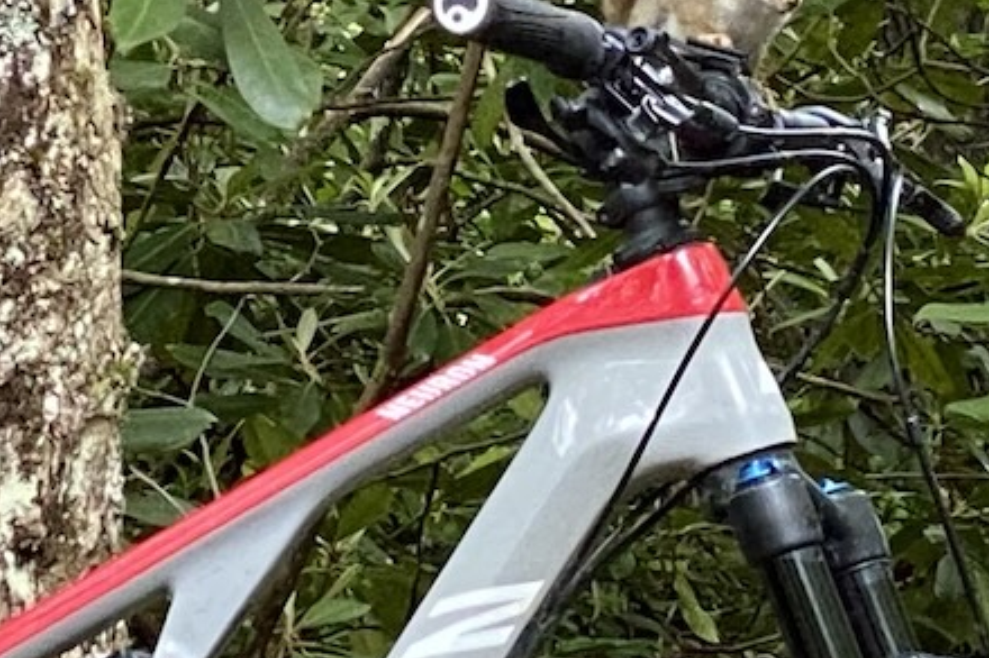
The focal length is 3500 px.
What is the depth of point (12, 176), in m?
2.172
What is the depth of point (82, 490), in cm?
225.2
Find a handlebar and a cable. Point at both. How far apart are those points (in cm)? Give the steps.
Handlebar: pixel (670, 93), depth ≈ 182.8 cm
Cable: pixel (915, 416), depth ≈ 197.2 cm
Offset across the image ≈ 23.1 cm
Depth offset = 197.2 − 182.8 = 14.4 cm
Distance = √(offset across the image² + depth offset²) = √(23.1² + 14.4²) = 27.2 cm
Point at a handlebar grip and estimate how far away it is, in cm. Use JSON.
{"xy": [518, 23], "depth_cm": 177.2}
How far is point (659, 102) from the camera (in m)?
1.825
